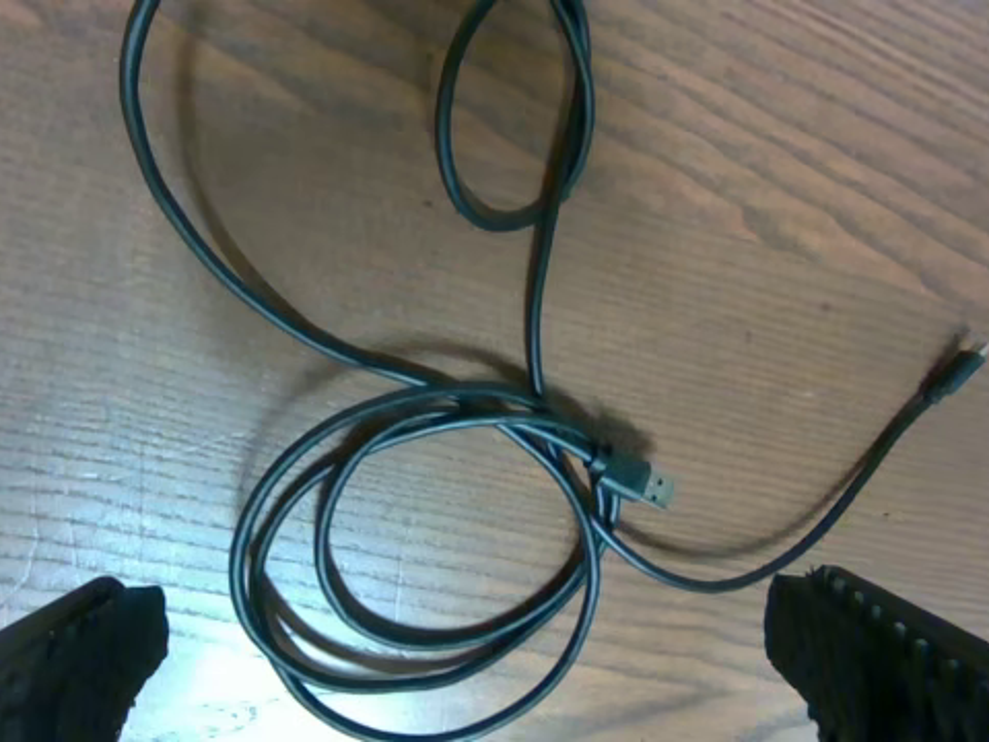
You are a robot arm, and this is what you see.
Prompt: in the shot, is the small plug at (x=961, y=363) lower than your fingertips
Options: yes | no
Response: no

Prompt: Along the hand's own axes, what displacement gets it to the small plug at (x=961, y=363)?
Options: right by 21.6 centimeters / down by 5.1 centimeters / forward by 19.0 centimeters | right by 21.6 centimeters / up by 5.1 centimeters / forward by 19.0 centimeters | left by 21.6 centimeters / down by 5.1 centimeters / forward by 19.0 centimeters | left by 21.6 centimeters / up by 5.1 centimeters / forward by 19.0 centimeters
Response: right by 21.6 centimeters / down by 5.1 centimeters / forward by 19.0 centimeters

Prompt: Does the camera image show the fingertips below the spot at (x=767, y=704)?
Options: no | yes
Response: no

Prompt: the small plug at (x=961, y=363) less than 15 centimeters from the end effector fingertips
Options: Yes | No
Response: No

